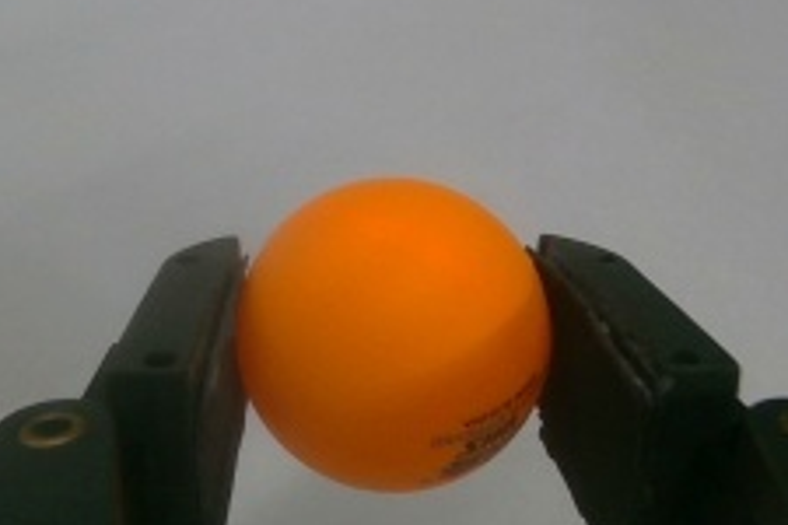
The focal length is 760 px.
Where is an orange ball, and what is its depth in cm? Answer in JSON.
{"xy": [394, 330], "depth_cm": 7.5}
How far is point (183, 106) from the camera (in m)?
0.243
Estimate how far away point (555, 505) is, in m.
0.214
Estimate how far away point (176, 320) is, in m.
0.082
